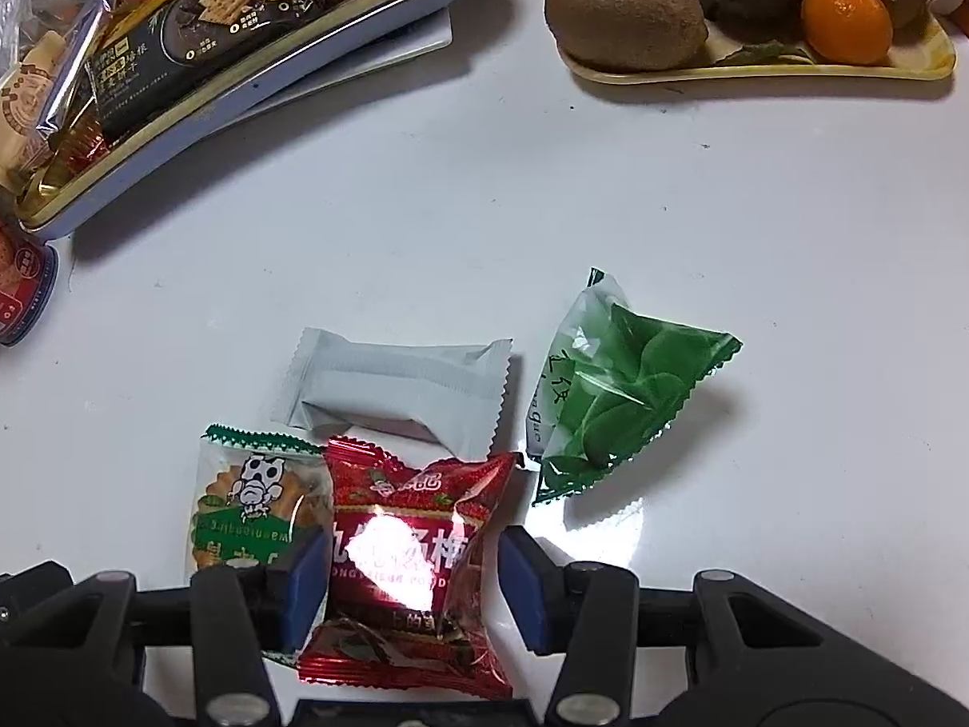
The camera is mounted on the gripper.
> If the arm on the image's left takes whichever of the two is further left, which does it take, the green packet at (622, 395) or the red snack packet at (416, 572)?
the red snack packet
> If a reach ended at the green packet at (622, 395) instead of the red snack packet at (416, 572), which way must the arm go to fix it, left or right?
left
